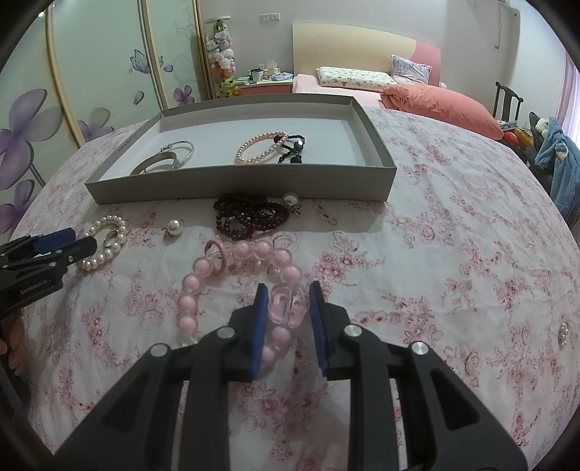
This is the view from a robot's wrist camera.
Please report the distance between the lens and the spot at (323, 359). 2.7 in
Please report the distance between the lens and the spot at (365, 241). 6.0 in
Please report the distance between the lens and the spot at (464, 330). 4.0 in
